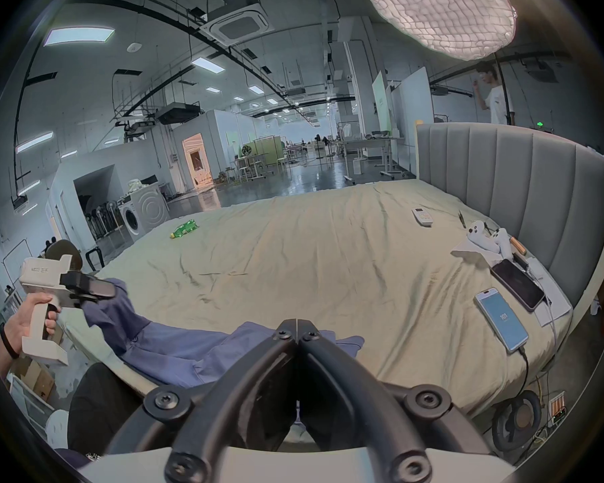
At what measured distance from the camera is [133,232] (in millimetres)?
2264

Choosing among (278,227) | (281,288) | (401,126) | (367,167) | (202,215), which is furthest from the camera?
(367,167)

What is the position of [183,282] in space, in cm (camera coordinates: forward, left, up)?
(51.0, 37.0, -12.9)

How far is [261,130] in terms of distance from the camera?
6.483 m

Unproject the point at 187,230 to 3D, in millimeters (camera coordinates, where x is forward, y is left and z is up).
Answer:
(946, 642, 63)

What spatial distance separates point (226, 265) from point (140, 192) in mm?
2717

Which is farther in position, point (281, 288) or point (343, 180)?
point (343, 180)

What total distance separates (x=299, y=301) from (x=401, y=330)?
0.690 ft

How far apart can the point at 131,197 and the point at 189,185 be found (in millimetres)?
5580

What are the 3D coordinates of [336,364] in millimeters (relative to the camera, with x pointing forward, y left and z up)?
(66, -14, -50)

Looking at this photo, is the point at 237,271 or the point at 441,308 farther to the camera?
the point at 237,271

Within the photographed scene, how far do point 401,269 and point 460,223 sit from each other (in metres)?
0.361

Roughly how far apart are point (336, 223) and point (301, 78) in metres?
8.074

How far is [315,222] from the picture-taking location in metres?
0.729

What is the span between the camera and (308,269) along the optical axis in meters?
0.482

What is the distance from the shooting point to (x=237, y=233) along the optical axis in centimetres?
77.0

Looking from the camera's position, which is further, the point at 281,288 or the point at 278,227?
the point at 278,227

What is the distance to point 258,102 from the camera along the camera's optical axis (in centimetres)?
619.4

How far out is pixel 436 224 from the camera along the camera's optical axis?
0.544 metres

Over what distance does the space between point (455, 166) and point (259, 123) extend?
752.7cm

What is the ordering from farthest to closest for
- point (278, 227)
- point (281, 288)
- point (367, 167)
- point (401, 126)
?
1. point (367, 167)
2. point (401, 126)
3. point (278, 227)
4. point (281, 288)

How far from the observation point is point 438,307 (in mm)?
292

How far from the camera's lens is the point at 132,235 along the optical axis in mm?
2297
